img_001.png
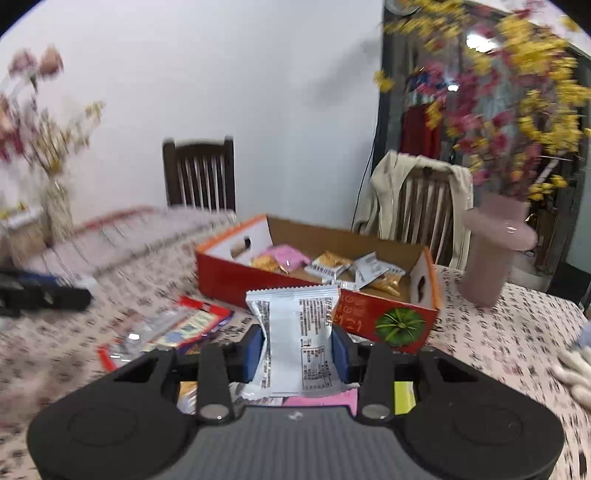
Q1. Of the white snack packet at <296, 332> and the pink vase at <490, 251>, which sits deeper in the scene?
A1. the pink vase

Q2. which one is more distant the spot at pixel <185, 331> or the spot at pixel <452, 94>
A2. the spot at pixel <452, 94>

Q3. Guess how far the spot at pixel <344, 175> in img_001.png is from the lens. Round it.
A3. around 176 cm

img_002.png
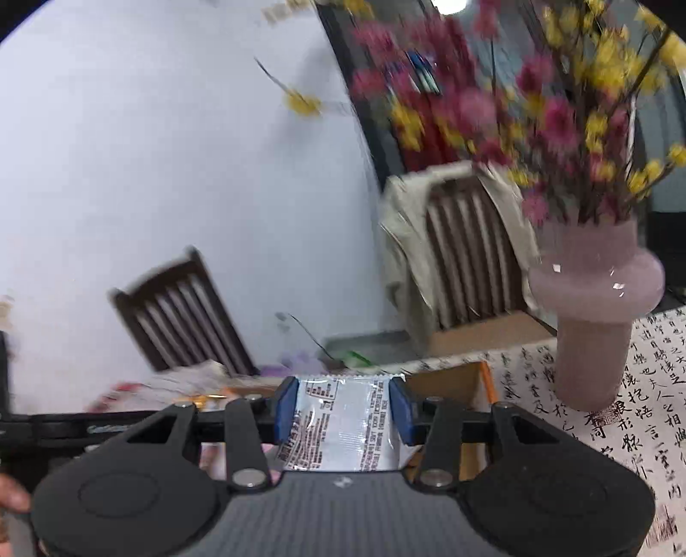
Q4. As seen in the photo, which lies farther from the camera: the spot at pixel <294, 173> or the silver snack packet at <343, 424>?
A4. the spot at pixel <294, 173>

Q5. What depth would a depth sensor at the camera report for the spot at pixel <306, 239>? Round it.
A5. around 168 cm

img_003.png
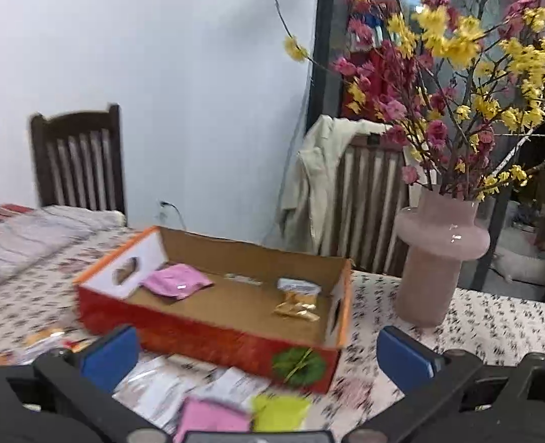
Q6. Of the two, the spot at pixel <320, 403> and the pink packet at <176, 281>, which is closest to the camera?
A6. the spot at pixel <320, 403>

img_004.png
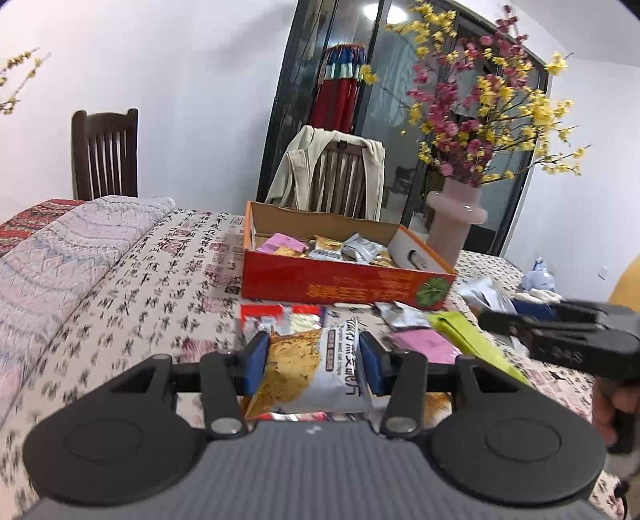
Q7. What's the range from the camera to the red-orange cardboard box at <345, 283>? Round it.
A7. around 39 cm

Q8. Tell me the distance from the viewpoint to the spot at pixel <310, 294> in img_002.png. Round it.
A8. around 180 cm

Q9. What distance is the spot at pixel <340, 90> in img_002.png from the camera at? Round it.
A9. around 139 cm

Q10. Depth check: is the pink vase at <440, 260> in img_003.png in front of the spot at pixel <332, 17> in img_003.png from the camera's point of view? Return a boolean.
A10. true

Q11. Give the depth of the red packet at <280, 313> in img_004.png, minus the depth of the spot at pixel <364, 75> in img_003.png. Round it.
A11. -14 cm

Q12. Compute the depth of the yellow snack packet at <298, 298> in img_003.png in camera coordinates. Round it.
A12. around 53 cm

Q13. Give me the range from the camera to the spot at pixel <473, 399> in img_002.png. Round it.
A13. around 31 cm

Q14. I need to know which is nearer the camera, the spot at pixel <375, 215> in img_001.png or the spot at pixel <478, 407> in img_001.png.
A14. the spot at pixel <478, 407> in img_001.png

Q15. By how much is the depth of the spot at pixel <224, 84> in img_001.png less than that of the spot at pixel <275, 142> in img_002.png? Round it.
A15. 47 cm

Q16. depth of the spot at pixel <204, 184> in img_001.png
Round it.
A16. around 109 cm

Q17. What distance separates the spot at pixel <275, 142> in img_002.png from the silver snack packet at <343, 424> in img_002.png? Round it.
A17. around 170 cm

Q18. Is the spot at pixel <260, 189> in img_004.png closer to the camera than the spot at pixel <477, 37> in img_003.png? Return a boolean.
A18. false

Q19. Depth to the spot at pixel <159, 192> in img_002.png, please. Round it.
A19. around 93 cm

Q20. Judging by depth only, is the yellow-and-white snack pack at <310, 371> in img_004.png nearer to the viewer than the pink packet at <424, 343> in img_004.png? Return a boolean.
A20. true

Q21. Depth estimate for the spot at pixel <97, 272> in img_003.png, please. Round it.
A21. around 45 cm

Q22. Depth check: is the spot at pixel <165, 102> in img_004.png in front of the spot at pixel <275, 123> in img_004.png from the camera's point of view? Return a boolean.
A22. true

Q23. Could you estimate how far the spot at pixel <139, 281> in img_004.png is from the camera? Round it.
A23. around 35 cm

